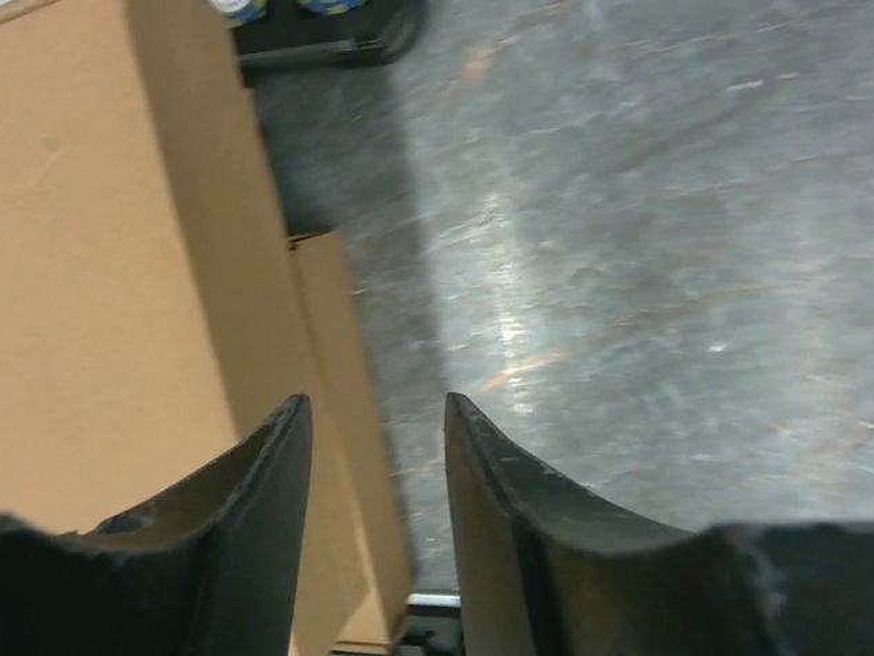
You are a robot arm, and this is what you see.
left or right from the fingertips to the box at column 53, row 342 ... Left.
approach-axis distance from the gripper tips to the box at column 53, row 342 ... 71 mm.
